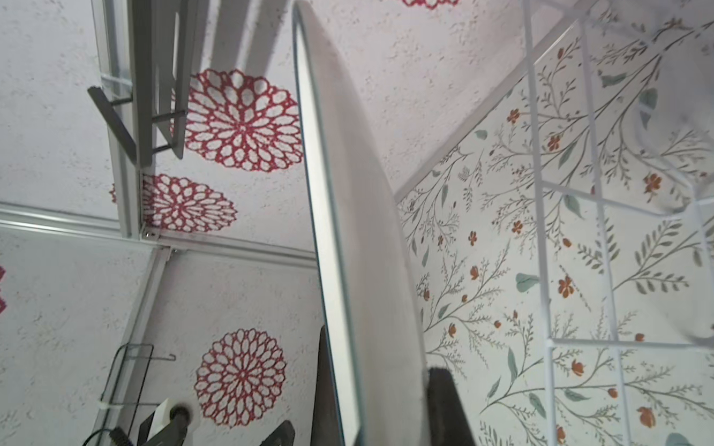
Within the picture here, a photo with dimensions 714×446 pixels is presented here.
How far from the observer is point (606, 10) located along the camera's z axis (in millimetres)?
292

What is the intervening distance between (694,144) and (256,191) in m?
0.653

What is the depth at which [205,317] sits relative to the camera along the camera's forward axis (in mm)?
835

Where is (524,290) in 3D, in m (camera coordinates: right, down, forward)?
(0.168, 0.063, 0.344)

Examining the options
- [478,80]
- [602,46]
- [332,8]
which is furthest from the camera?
[478,80]

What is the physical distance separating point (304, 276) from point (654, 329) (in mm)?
792

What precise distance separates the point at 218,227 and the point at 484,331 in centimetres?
62.8

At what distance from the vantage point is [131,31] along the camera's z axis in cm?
28.2

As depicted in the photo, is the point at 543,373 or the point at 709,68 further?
the point at 543,373

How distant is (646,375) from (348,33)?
42.2 cm

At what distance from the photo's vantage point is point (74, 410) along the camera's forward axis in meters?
0.706

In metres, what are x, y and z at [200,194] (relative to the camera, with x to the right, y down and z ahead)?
(-0.281, -0.054, 0.724)

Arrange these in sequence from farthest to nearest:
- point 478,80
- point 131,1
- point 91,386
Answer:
point 91,386
point 478,80
point 131,1

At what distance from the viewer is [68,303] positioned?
0.759 m

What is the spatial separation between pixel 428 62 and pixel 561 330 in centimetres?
33.2

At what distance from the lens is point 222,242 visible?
2.861 feet

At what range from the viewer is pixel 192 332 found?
0.816m

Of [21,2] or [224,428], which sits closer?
[21,2]

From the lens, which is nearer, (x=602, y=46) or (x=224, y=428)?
(x=602, y=46)

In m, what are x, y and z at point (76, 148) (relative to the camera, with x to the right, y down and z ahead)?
(-0.416, -0.111, 0.616)

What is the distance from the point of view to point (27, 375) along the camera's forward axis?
0.706 m

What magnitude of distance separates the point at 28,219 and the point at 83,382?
297 millimetres

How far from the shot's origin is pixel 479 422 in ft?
1.237
